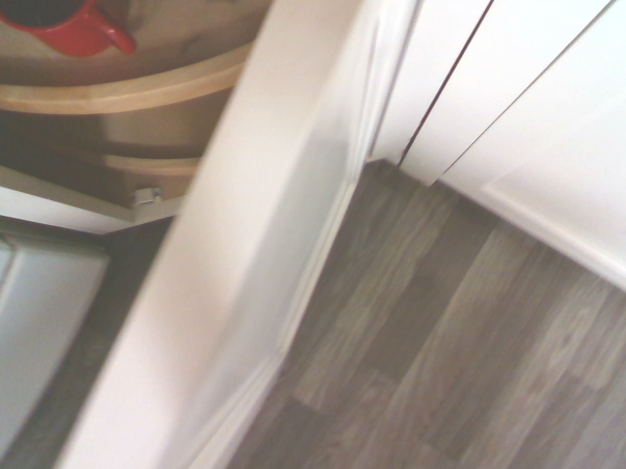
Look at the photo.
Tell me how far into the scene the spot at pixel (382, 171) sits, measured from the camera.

Its depth is about 92.3 cm.

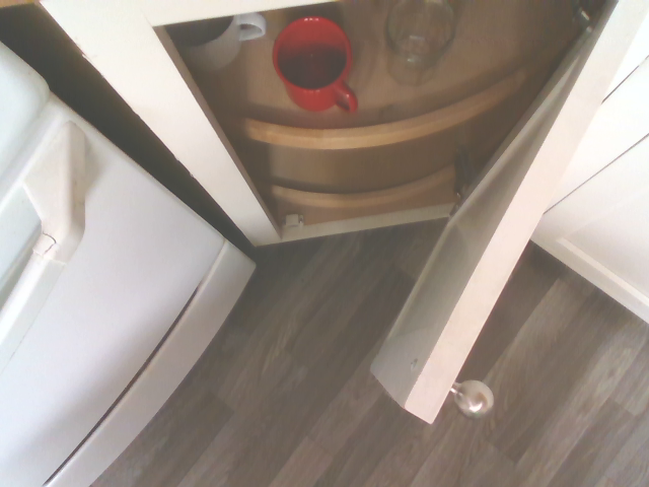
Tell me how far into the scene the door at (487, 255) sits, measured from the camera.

Its depth is about 35.7 cm.

